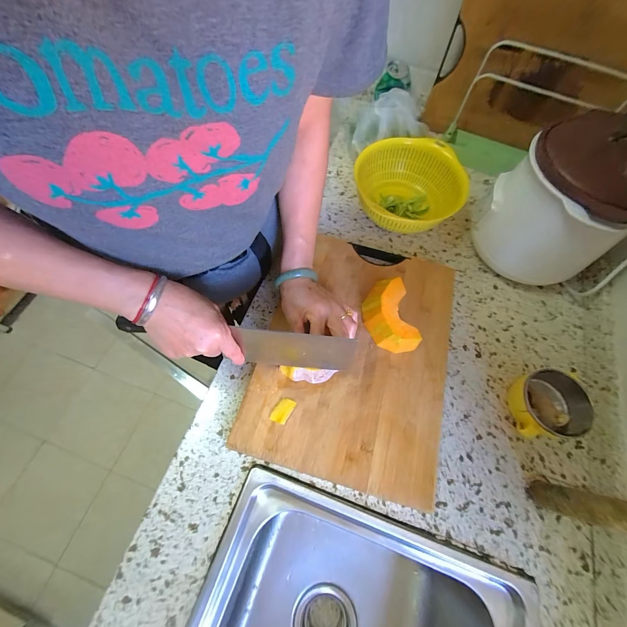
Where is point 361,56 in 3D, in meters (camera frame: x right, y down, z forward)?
(0.044, -0.238, 0.262)

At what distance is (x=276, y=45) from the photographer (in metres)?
0.19

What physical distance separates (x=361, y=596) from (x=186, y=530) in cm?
37.6

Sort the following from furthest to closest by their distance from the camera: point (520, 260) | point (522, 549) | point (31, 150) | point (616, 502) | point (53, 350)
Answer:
point (53, 350)
point (520, 260)
point (522, 549)
point (616, 502)
point (31, 150)

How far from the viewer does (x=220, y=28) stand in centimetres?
16.9

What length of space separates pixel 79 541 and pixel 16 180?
1299 millimetres

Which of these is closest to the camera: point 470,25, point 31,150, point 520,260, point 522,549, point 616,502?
point 31,150

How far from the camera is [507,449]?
0.43 meters

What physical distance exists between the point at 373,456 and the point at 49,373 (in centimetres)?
143.5

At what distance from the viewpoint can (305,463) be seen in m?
0.39

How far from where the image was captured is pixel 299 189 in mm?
391

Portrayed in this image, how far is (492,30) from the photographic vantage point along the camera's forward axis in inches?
22.11

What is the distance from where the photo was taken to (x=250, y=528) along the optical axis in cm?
38.8

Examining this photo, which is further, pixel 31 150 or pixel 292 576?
pixel 292 576

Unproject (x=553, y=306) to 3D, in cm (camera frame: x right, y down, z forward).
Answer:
(45.6, -1.4, 53.8)

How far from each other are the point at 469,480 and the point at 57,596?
1.35 m

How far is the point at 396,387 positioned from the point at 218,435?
0.918 ft

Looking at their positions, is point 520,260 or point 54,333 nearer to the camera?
point 520,260

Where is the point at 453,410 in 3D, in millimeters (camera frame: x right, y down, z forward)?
(223, 155, 452)

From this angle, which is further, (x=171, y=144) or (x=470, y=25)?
(x=470, y=25)

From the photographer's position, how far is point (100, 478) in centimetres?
104.1

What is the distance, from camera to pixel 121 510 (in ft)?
3.34

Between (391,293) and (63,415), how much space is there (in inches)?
54.41
